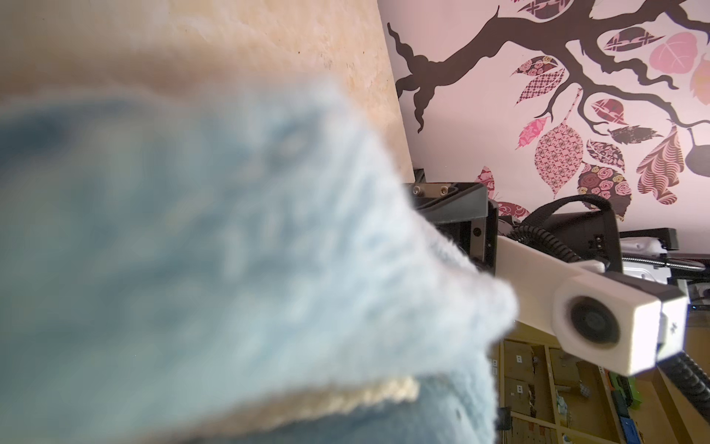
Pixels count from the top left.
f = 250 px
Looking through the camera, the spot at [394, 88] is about 0.58 metres away.
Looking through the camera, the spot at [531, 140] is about 0.58 metres away.
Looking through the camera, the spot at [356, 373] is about 0.07 metres away.
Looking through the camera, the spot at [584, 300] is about 0.12 metres away.
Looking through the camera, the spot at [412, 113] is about 0.67 metres away.
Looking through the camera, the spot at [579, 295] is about 0.13 metres away.
